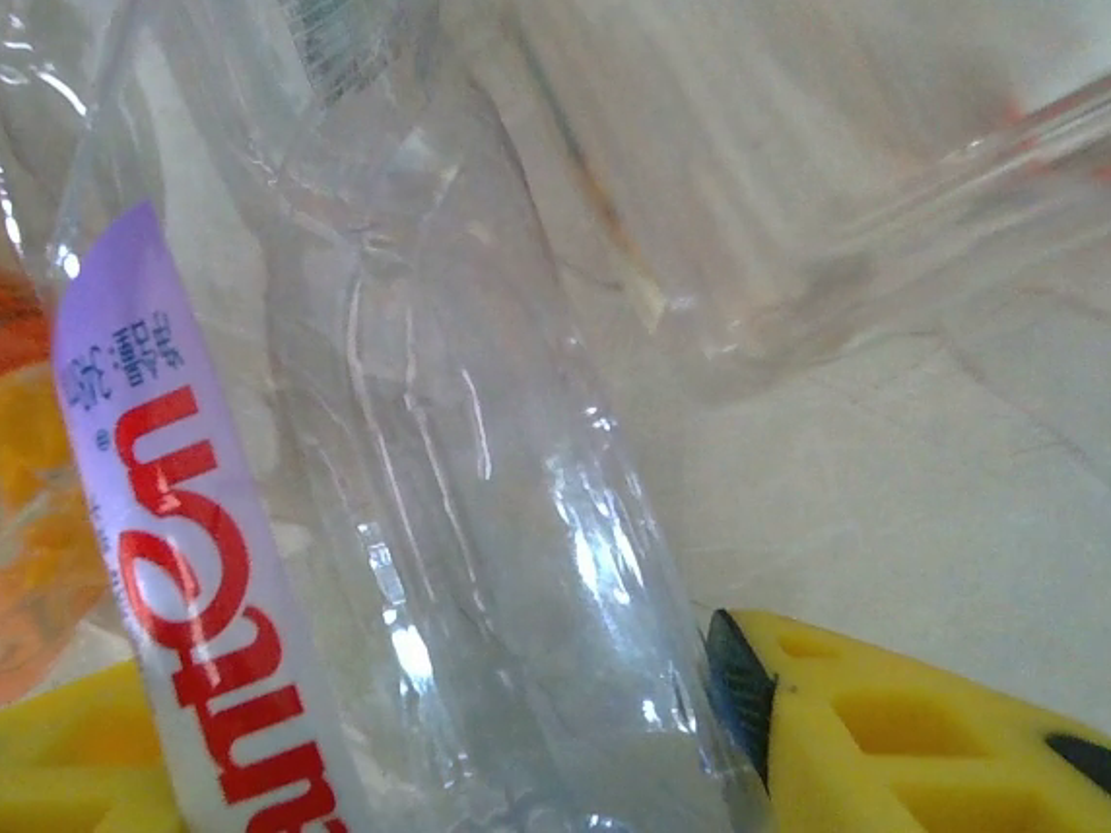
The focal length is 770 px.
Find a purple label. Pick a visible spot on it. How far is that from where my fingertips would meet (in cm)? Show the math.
Where the fingertips would meet: pixel (504, 657), depth ≈ 9.3 cm
Purple label: pixel (257, 756), depth ≈ 5.4 cm
Forward = object depth - fingertip depth = 5.4 - 9.3 = -3.9 cm
Right of the fingertips ≈ -1.8 cm
Down from the fingertips ≈ -0.8 cm
Distance = √(forward² + right² + down²) = √((-3.9)² + (-1.8)² + (-0.8)²) = 4.4 cm
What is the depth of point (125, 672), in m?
0.07
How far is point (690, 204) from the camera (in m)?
0.12
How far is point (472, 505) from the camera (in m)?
0.12
